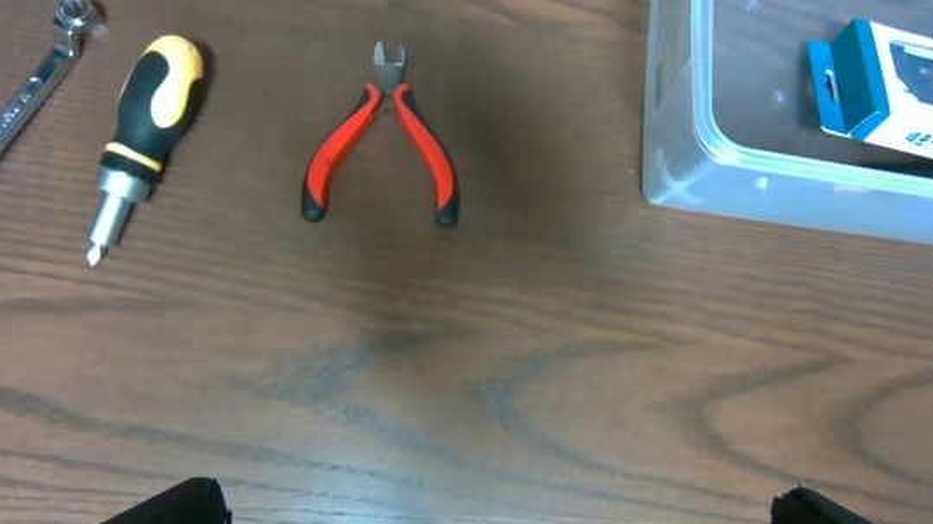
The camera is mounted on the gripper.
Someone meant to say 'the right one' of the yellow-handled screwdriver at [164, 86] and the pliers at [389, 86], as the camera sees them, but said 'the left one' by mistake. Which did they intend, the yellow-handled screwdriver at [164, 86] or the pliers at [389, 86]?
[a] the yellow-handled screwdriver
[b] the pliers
b
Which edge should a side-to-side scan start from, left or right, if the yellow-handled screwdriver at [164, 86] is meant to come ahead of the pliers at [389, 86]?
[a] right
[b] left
b
